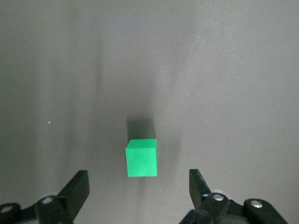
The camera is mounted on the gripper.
Operator: Is the distance from the camera to the green cube at column 142, row 157 smaller than the distance from the camera to the spot at pixel column 184, row 127?
Robot: Yep.
Operator: How far off is the spot at pixel column 180, row 35 from whoever took this picture? Reply in plain English.
Robot: Its depth is about 216 millimetres.
Operator: how far away is the spot at pixel column 285, row 198 from the camera in this shot
Reply in plain English.
Robot: It's 242 millimetres away.
Operator: what is distance of the spot at pixel column 274, row 87 to the camera
Reply in plain English.
Robot: The spot at pixel column 274, row 87 sits about 220 millimetres away.
Operator: What's the distance to the spot at pixel column 276, row 131 from the camera position? Reply in plain English.
Robot: It's about 229 millimetres away.
Operator: The spot at pixel column 73, row 76 — depth? Reply in plain English.
Robot: That's 229 millimetres.
Operator: Work out how far the spot at pixel column 205, row 168 is from the camera's viewpoint. Reply in plain English.
Robot: Maybe 241 millimetres.
